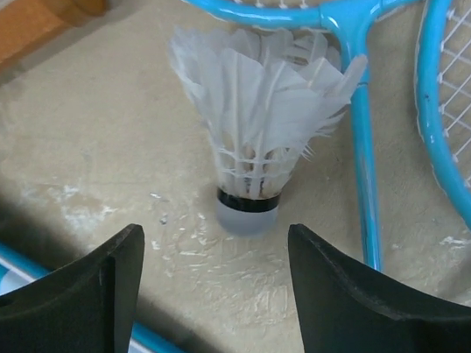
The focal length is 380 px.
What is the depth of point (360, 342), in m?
0.074
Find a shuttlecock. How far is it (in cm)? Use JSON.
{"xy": [268, 89], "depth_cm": 12.0}
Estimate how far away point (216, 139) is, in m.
0.134
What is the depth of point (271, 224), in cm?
15.8
